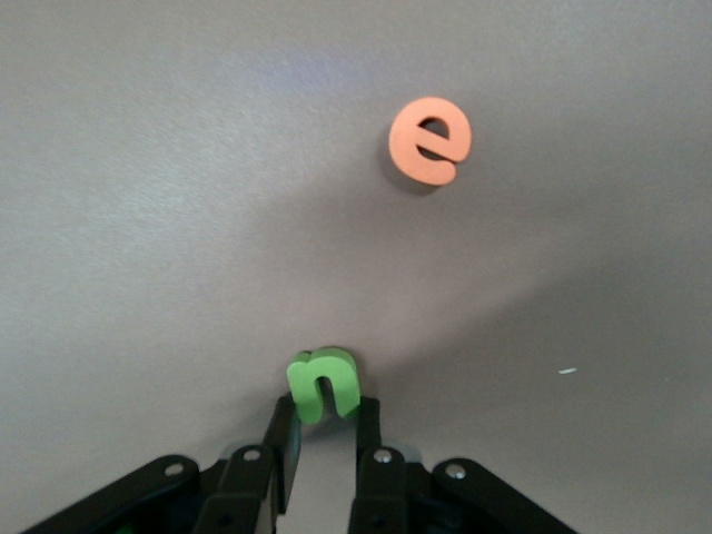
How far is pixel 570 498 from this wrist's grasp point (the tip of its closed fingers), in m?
0.097

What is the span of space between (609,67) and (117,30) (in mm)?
158

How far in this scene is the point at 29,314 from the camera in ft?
0.512

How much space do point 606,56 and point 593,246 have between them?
0.201ft

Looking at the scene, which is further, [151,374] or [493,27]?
[151,374]

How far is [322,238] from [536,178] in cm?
7.5

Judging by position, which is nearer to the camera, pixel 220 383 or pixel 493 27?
pixel 493 27

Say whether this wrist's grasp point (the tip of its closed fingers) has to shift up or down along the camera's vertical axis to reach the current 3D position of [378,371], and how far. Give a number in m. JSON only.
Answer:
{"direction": "up", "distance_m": 0.022}

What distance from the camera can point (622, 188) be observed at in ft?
0.470

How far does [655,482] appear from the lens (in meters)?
0.163

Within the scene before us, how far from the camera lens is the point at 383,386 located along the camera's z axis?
0.519ft

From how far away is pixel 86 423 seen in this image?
0.164 meters

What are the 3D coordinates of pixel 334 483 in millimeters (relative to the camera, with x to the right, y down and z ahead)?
(-9, 83, 166)

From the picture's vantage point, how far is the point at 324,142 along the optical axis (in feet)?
0.468

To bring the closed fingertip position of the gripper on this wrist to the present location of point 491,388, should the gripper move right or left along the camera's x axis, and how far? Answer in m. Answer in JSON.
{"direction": "right", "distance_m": 0.059}

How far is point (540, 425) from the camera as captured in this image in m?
0.160

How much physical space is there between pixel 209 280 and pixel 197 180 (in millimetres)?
35

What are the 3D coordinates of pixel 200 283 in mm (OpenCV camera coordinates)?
(-56, 5, 152)

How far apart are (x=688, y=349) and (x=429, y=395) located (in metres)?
0.094

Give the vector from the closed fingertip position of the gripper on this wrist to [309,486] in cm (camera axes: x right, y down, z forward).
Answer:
(-0.8, 2.5, 0.3)

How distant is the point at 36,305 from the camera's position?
15.5 centimetres

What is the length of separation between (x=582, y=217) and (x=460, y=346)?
0.200 ft

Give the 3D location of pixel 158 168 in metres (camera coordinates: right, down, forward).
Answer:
(-0.068, -0.034, 0.145)

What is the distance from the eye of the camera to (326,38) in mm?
137
